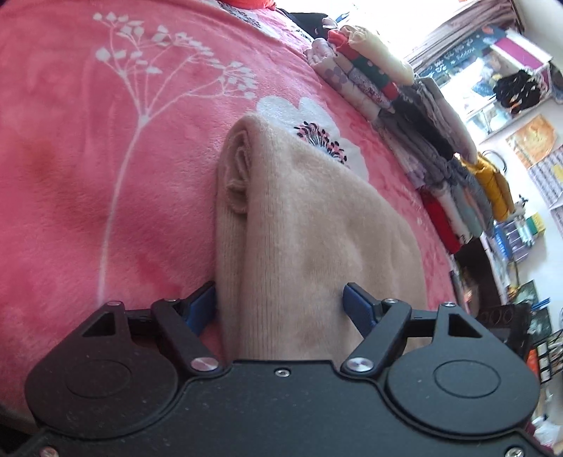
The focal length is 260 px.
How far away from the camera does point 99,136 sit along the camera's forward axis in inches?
4.52

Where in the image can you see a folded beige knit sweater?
(309, 224)

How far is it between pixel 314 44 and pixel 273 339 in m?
0.662

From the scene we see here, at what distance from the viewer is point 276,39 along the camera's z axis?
0.399 meters

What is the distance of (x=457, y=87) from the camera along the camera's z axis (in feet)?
5.286

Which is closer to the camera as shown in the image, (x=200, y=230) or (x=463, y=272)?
(x=200, y=230)

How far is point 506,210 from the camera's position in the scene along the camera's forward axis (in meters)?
0.517

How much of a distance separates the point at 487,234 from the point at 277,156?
2.383ft

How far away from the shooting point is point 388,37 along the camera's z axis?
95.35 inches

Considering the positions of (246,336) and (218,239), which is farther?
(218,239)

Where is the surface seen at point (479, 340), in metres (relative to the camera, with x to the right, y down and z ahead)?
(0.060, 0.035, 0.058)

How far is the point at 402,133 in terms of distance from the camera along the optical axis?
579 millimetres

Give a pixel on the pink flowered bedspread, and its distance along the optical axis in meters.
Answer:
[88,169], 0.104 meters

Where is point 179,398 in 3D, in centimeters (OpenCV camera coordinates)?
(-2.4, 3.9, 4.7)

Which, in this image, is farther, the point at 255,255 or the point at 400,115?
the point at 400,115

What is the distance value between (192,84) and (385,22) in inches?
139.15

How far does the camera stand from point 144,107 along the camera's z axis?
0.147m

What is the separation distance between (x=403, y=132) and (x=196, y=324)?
2.122ft

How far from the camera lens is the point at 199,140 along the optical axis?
0.564 feet
